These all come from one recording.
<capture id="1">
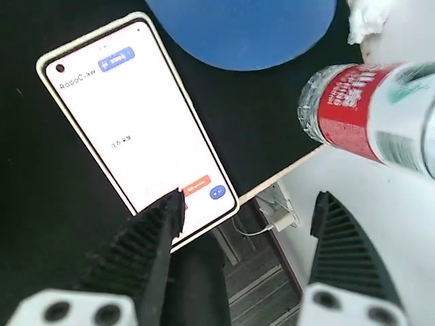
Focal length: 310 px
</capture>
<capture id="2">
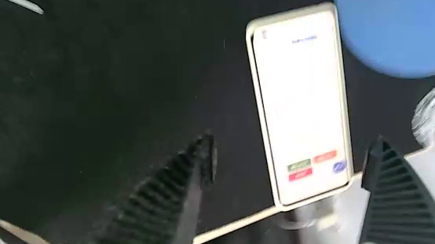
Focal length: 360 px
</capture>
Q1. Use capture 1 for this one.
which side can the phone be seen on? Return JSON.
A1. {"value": "left"}

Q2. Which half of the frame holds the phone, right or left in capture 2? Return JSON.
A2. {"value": "right"}

